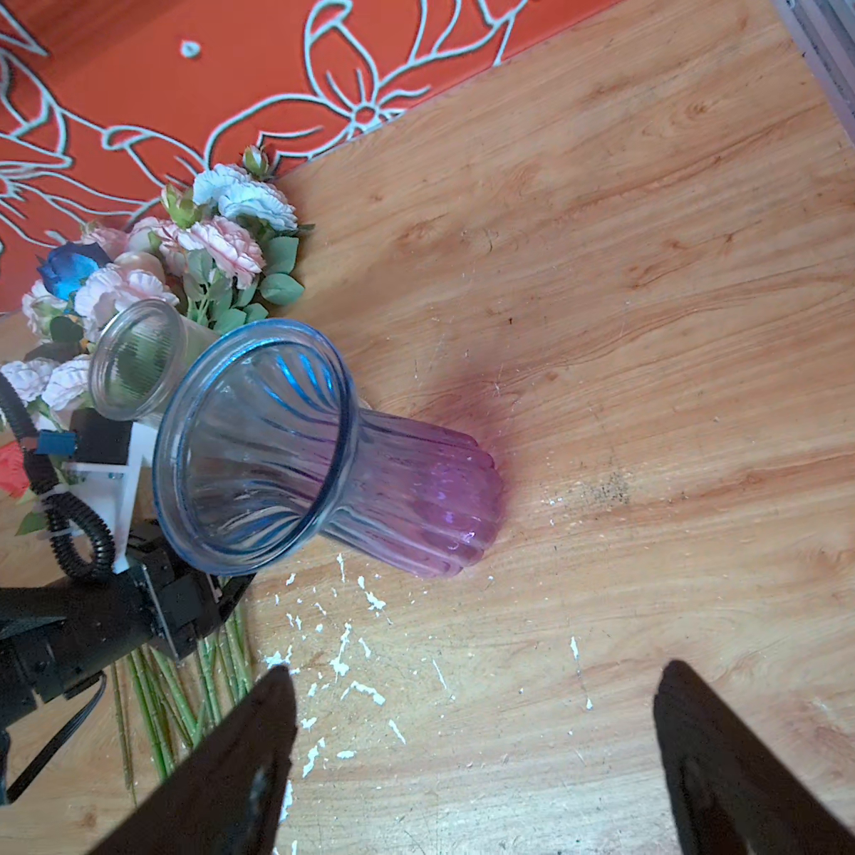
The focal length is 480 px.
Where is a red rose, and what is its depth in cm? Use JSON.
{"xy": [8, 461], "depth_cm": 52.4}
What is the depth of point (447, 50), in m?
0.509
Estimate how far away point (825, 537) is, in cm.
30.3
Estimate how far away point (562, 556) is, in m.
0.353
